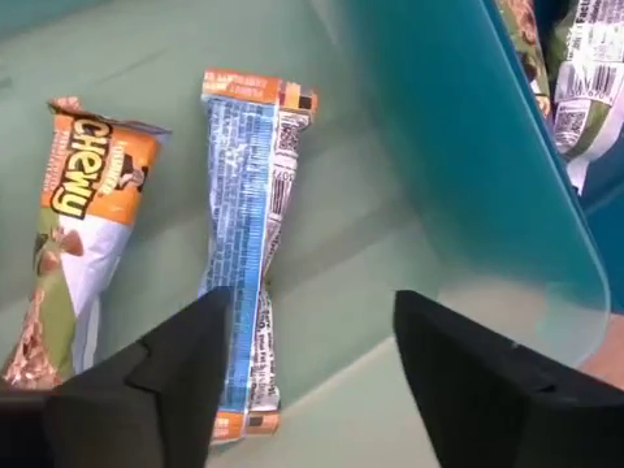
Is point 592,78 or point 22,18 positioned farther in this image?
point 592,78

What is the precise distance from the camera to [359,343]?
0.183m

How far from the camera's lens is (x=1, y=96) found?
137 mm

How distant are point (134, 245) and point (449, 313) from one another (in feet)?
0.367

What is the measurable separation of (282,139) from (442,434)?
4.23 inches

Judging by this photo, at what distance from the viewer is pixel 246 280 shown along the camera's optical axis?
0.482 feet

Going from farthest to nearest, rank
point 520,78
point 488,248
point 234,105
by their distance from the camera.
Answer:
point 488,248 > point 234,105 > point 520,78

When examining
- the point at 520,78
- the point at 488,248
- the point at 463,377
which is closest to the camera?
the point at 463,377

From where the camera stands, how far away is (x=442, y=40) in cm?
14.1

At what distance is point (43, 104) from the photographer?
14.2cm

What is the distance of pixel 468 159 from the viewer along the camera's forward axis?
15.8cm

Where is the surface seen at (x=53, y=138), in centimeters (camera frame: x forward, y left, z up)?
(13.1, 8.4, 3.1)

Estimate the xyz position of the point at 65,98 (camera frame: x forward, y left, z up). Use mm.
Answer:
(143, 87, 48)

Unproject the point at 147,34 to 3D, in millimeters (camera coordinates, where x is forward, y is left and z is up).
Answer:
(155, 62, 75)

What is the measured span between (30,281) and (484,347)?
0.471 ft

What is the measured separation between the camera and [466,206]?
177mm

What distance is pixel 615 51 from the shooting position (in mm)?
184

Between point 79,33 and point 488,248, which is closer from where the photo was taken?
point 79,33

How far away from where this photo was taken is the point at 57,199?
0.127 meters

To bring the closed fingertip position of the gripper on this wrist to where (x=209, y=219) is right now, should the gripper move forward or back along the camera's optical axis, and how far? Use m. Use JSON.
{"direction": "forward", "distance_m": 0.050}

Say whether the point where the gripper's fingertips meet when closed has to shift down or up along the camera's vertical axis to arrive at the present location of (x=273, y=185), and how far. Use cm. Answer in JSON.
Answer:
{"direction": "up", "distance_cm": 3.8}

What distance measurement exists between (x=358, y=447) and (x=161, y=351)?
0.143 m

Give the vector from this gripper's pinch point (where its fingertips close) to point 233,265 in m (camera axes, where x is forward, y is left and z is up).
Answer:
(0.037, 0.031, 0.009)

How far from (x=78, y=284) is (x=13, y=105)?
0.069m

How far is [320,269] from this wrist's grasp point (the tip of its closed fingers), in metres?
0.067

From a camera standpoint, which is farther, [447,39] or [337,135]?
[337,135]

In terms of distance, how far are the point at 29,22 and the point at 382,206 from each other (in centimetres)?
15.1
